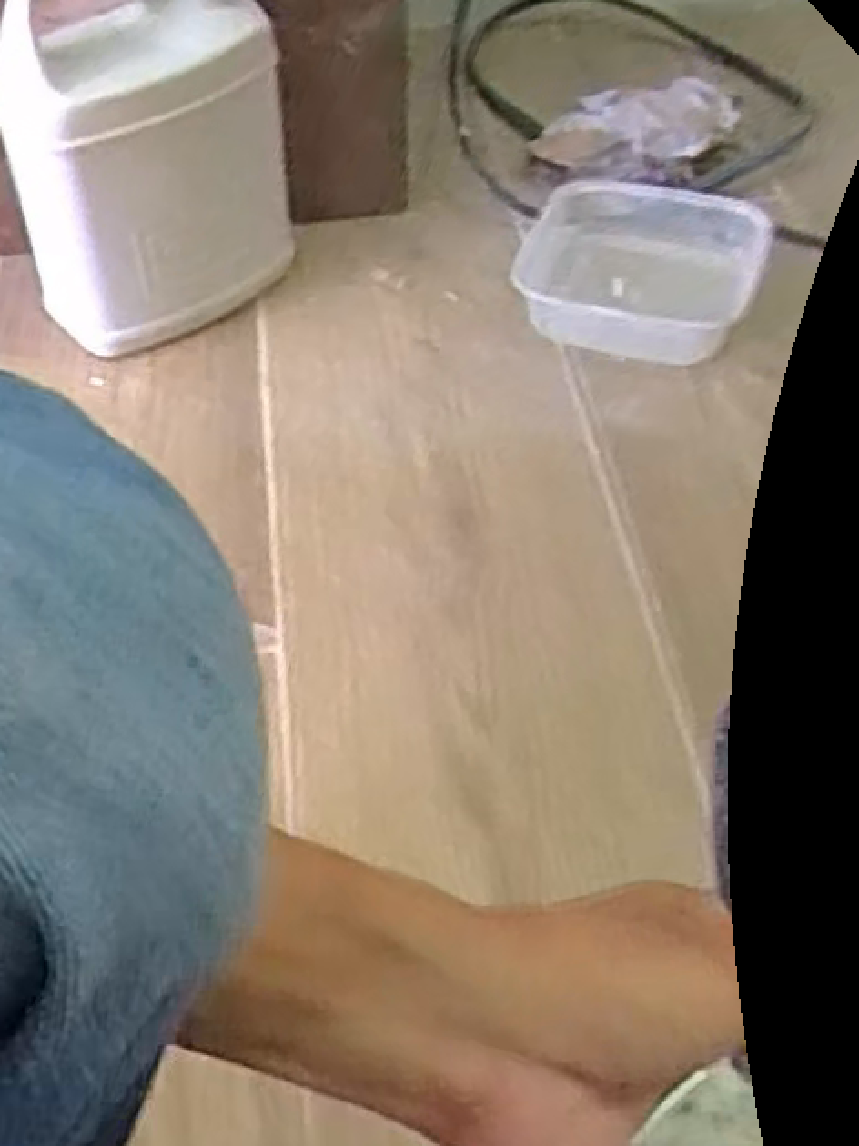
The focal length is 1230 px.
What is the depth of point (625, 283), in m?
0.894
